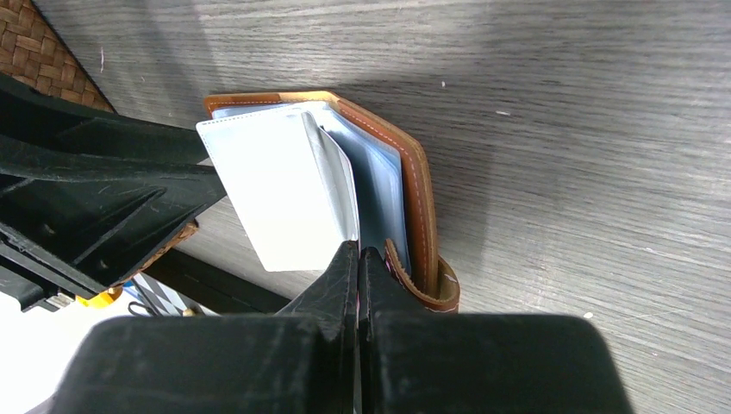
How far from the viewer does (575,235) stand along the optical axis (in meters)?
0.132

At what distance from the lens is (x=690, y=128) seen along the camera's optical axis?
96 millimetres

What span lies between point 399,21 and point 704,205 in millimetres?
105

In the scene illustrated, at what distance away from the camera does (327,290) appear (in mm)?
94

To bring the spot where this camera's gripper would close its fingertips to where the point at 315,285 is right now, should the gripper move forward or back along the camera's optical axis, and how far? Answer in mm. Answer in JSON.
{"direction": "back", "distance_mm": 53}

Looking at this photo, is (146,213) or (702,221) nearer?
(702,221)

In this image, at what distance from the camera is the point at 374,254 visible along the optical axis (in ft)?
0.411

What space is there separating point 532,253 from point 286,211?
115 mm

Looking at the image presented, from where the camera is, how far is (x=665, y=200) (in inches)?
4.29

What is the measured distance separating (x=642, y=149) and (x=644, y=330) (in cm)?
7.6

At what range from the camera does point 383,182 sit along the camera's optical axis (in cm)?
13.6

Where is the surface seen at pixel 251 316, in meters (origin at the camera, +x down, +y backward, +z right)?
(0.010, -0.035, -0.011)

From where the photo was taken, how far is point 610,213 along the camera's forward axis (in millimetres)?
120

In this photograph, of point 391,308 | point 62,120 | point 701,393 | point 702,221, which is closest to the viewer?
point 391,308

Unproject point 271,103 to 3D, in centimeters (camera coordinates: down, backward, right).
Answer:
(-4.9, -17.1, -4.4)

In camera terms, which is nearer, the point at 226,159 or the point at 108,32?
the point at 226,159

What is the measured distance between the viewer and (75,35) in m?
0.240

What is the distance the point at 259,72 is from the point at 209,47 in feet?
0.102

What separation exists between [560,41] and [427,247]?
0.250 ft

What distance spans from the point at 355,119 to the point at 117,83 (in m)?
0.199

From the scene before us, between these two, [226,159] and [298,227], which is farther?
[298,227]

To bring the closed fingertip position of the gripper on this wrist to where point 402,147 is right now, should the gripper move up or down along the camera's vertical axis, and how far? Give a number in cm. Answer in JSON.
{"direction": "up", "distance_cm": 3.8}

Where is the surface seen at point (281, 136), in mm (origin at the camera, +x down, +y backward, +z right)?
(-31, -163, -38)

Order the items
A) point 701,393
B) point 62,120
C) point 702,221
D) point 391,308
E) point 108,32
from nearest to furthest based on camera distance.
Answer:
1. point 391,308
2. point 702,221
3. point 701,393
4. point 62,120
5. point 108,32

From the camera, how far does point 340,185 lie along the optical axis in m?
0.175

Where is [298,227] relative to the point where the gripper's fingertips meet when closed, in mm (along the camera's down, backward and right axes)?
(-7, -44, -33)

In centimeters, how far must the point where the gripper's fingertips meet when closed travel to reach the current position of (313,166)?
4.7
